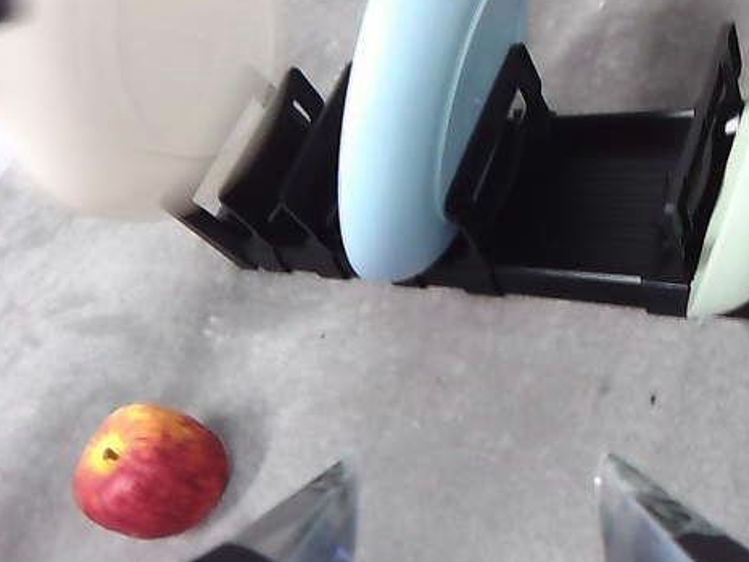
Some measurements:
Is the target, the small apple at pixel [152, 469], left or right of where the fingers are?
Left

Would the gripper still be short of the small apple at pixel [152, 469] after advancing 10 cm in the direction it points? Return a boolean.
True

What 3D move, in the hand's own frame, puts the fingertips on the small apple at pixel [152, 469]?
Left by 17.2 cm; down by 13.1 cm; forward by 21.6 cm

